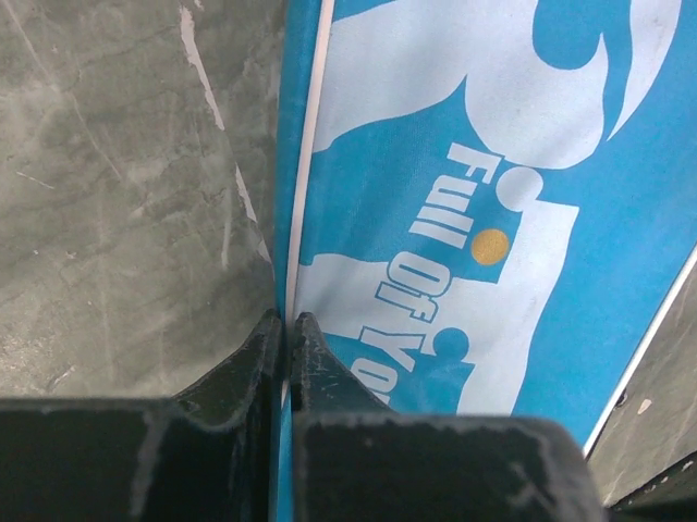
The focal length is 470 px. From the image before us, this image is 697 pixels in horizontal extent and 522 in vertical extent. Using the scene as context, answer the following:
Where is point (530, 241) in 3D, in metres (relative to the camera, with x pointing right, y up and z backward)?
(0.057, 0.006, -0.153)

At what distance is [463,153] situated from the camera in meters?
0.138

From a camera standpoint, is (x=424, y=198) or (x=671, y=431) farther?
(x=671, y=431)

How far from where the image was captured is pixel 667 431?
0.297 m

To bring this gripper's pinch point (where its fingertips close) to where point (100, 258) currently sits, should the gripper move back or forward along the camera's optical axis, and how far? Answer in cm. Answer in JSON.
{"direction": "back", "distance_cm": 2.5}

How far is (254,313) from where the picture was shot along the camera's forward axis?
0.150 metres

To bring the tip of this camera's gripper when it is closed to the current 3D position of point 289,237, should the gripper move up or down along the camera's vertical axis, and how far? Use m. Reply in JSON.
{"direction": "up", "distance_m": 0.025}

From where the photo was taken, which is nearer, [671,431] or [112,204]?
[112,204]

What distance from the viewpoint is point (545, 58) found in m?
0.135

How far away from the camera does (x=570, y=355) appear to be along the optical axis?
0.176 meters

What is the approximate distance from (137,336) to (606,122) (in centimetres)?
15.6

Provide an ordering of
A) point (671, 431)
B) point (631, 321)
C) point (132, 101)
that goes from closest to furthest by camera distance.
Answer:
point (132, 101) < point (631, 321) < point (671, 431)

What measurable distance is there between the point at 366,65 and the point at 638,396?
245 mm

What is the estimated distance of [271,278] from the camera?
0.148 m

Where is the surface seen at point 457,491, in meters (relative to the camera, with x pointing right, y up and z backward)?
(0.007, -0.015, -0.031)

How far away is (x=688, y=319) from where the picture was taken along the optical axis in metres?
0.260

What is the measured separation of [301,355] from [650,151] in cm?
13.5

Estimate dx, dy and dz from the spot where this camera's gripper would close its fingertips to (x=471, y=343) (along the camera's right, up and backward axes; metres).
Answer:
(0.058, -0.009, -0.011)

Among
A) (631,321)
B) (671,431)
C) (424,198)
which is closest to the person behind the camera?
(424,198)

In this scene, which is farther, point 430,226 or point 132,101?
point 430,226

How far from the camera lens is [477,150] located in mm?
138

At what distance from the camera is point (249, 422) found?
0.213 feet

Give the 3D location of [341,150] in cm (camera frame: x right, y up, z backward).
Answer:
(-0.2, 3.1, -13.2)

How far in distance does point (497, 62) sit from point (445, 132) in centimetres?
2.3

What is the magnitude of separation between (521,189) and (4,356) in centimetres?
15.6

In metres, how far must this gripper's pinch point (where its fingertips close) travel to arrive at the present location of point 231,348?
0.023

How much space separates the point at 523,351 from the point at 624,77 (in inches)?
3.59
